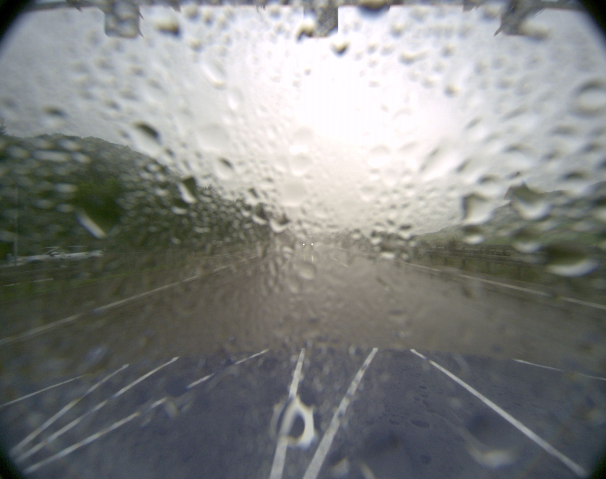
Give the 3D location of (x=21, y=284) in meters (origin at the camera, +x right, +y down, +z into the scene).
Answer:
(-8.82, 1.33, 6.64)

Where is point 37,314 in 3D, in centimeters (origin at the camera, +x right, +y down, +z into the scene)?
(-681, 185, 543)

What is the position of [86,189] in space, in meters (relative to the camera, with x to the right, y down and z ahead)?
(-39.00, -9.41, 38.10)

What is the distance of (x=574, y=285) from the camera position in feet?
19.8

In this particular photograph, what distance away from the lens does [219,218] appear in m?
47.7

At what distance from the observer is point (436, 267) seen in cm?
1155

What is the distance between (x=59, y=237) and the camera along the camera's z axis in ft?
113

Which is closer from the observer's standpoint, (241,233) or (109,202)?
(109,202)

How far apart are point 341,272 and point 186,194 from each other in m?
53.4

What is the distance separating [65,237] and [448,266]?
165ft

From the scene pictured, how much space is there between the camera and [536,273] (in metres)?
6.61

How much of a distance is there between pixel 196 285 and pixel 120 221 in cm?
4040

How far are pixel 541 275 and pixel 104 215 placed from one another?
53.7 m

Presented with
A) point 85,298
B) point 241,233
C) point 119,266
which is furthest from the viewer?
point 241,233

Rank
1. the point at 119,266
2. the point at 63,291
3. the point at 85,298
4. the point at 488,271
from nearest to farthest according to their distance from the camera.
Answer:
1. the point at 85,298
2. the point at 63,291
3. the point at 488,271
4. the point at 119,266

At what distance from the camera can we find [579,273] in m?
5.56

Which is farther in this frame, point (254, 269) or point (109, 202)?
point (109, 202)

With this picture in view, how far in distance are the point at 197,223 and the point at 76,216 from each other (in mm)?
18334

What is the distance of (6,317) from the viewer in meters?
5.25

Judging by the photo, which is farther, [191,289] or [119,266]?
[119,266]

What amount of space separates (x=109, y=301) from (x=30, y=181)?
18.1 m

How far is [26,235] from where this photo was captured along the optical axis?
51.5ft

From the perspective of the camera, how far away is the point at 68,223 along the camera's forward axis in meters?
35.7
